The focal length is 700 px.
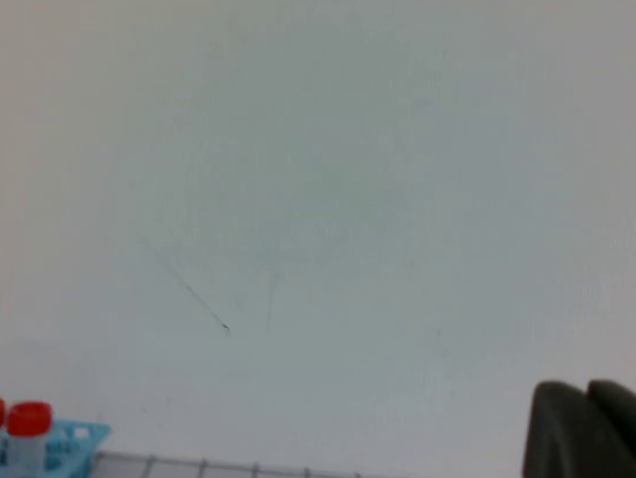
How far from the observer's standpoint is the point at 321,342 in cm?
61.8

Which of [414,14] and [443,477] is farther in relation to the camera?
[443,477]

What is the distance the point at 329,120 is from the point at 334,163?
0.117 ft

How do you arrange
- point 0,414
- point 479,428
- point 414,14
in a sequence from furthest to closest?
point 479,428
point 414,14
point 0,414

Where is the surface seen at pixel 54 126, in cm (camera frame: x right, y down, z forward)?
(-21.8, -9.4, 57.7)

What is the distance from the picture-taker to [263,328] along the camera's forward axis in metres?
0.614

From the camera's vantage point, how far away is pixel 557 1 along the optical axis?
1.862 ft

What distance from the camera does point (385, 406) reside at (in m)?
0.632

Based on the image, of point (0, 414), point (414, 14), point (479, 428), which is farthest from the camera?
point (479, 428)

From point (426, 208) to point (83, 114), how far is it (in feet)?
0.970

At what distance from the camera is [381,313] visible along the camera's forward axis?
0.613 meters

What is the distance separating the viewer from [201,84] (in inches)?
22.56

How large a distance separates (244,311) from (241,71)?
0.668 ft

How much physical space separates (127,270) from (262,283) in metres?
0.117

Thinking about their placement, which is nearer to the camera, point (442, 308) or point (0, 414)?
point (0, 414)

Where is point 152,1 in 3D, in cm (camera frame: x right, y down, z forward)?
(-13.2, -19.0, 56.1)

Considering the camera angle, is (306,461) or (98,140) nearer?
(98,140)

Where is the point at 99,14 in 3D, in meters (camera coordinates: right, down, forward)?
(-0.176, -0.181, 0.562)

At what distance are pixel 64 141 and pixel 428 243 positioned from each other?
317 millimetres

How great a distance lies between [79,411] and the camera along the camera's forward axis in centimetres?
62.6

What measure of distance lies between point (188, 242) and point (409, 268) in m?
0.191

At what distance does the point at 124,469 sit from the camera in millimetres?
604

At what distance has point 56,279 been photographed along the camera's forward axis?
602 mm
